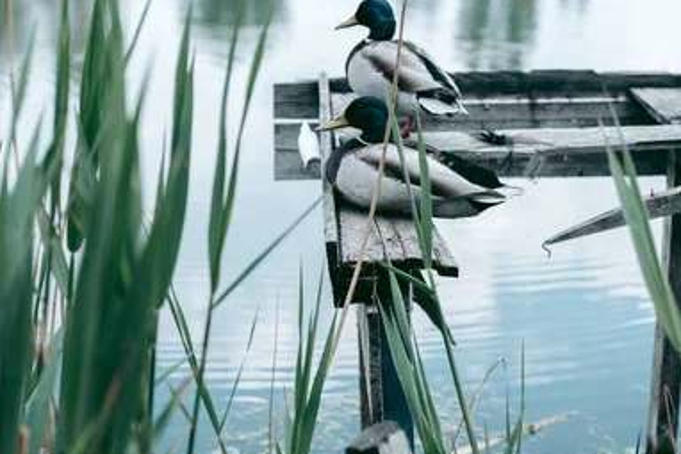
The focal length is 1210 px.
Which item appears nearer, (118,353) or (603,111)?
(118,353)

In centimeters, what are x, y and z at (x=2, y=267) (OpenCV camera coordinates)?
(-30, 4, 104)

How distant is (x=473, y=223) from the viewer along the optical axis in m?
7.70

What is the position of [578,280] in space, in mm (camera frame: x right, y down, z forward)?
(1322, 298, 6785)

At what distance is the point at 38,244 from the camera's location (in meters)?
1.72

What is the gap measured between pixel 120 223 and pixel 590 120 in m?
3.40

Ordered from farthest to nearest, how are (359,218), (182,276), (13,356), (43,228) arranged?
(182,276)
(359,218)
(43,228)
(13,356)

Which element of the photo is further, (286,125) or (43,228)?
(286,125)

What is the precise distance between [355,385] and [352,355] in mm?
250

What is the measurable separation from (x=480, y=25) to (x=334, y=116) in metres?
7.67

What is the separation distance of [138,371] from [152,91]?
8729 millimetres

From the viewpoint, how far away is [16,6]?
11349 millimetres

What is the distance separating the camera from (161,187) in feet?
4.37

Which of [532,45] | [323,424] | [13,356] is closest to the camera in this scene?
[13,356]

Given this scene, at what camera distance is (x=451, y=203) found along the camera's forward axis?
275cm

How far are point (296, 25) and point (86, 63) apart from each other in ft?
32.6

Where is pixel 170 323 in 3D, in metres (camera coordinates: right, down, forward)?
(-0.91, 0.52, 6.42)

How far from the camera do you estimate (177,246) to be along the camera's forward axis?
1.22 meters

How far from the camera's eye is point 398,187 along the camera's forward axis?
2621mm

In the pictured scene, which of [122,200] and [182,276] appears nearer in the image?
[122,200]

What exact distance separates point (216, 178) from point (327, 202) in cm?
148

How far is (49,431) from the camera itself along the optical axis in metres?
1.56

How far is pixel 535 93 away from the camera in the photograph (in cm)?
442
